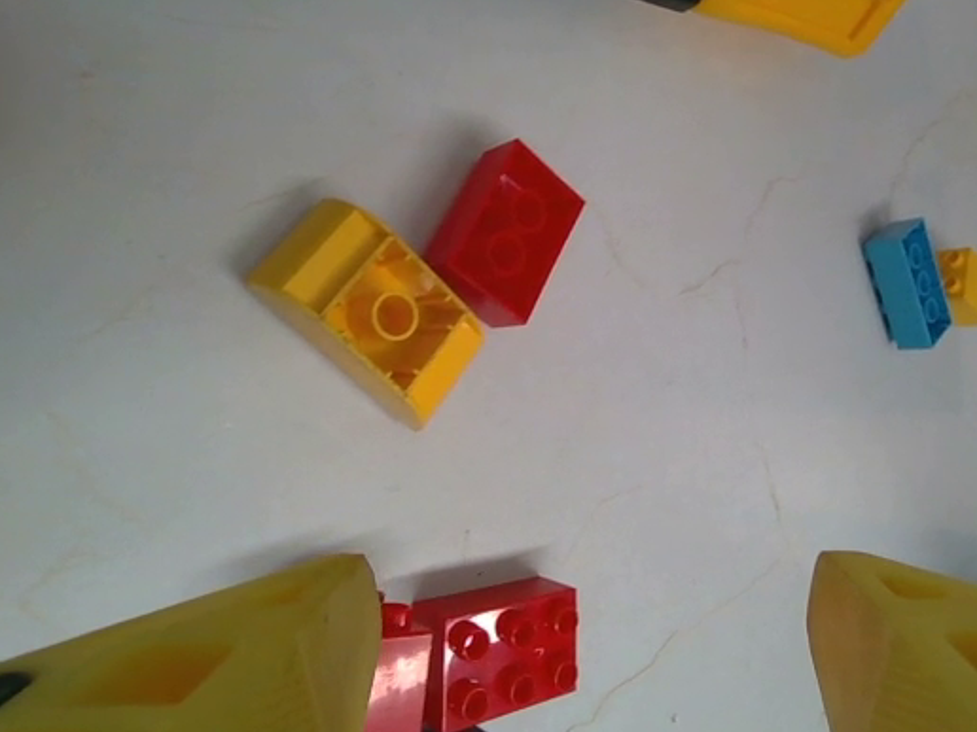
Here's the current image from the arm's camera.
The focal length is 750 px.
- If the image is turned a quarter turn clockwise, does the blue brick at 902,260 end up lower or higher than the red cube at 400,679?
- Lower
- Which would be the incorrect pick if the instruction was 'take the one on the left in this view', the red cube at 400,679 or the yellow brick at 968,278?
- The yellow brick
- If you stood in front of the camera looking at it, would the blue brick at 902,260 be on your left?
- Yes
- Seen from the camera, does reaching the red lego at 506,229 from its right put the hand between the yellow brick at 968,278 and the red lego at 506,229?
- Yes
